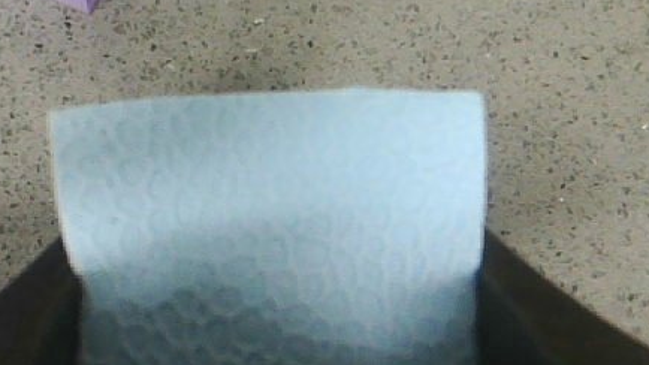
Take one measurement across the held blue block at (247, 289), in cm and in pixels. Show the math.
True span ≈ 5.2 cm
Edge pixels: (84, 289), (476, 289)
Span in pixels = 476 - 84 = 392 px
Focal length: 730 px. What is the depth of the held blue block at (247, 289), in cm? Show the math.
Depth = focal length × true span / span in pixels = 730 × 5.2 / 392 = 9.7 cm
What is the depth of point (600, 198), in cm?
26.2
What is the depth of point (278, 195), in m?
0.10
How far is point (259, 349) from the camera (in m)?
0.10
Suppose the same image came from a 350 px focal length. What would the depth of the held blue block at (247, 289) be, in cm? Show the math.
Depth = focal length × true span / span in pixels = 350 × 5.2 / 392 = 4.6 cm
